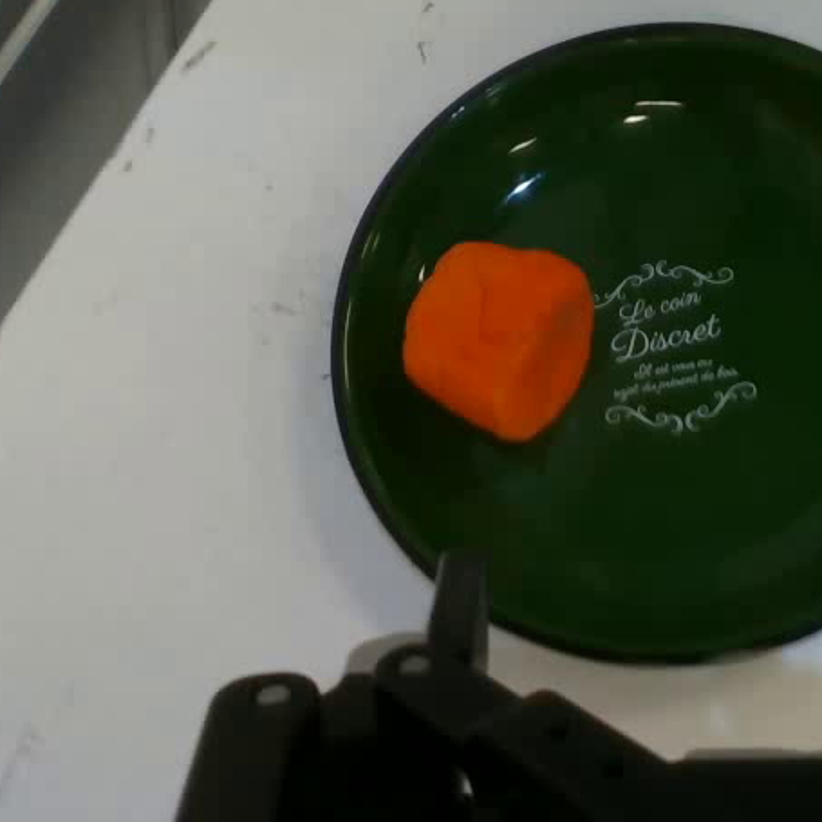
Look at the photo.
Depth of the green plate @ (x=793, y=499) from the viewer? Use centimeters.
Close to 36.2 cm.
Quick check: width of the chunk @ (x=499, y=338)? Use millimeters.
66 mm or so.
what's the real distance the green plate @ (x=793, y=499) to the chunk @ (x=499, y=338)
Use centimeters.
Estimated: 11.2 cm.
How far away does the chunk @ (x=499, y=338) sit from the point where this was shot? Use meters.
Depth: 0.343 m.
